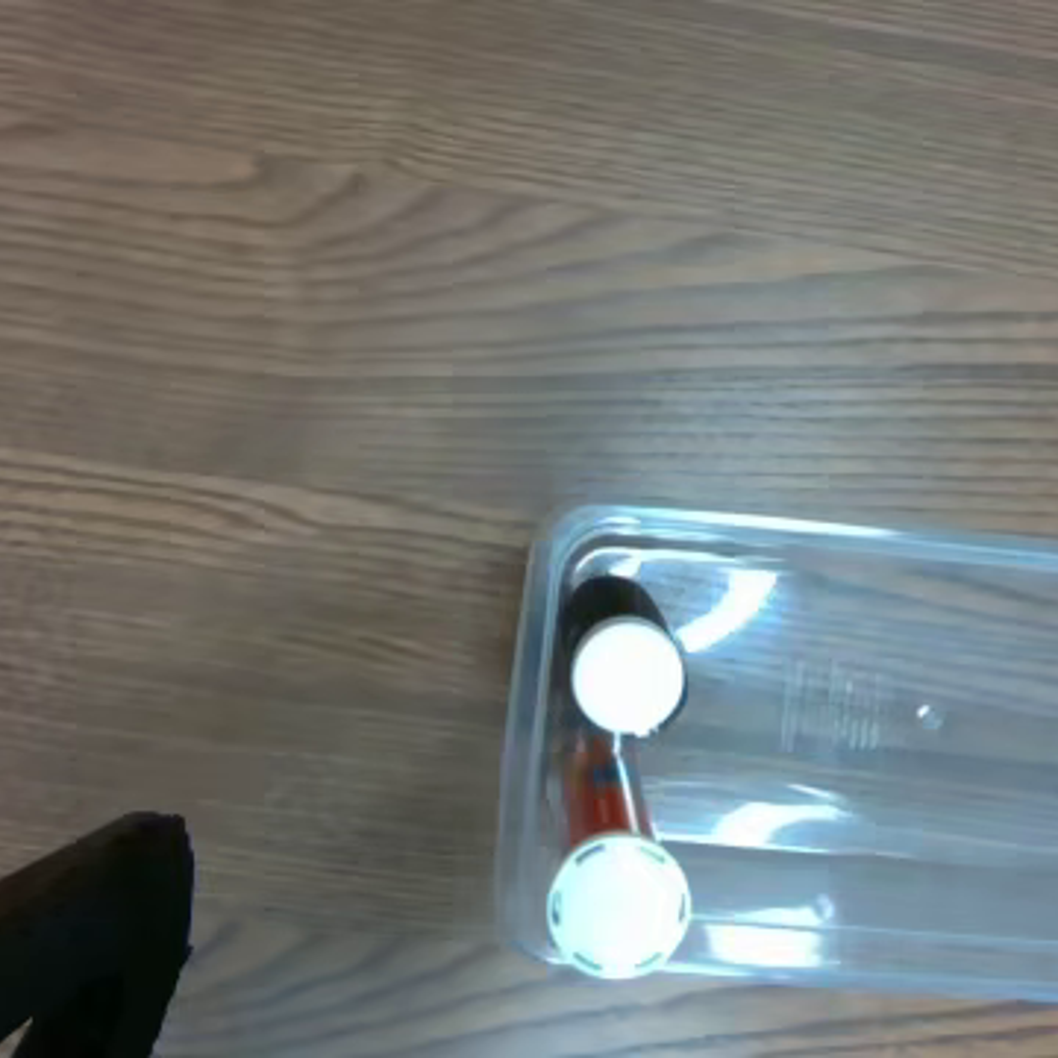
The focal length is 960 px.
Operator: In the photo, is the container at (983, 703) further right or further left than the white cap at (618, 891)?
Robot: Right
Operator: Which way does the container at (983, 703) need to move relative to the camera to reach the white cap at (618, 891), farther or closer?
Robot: Closer
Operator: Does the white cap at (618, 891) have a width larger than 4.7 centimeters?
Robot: No
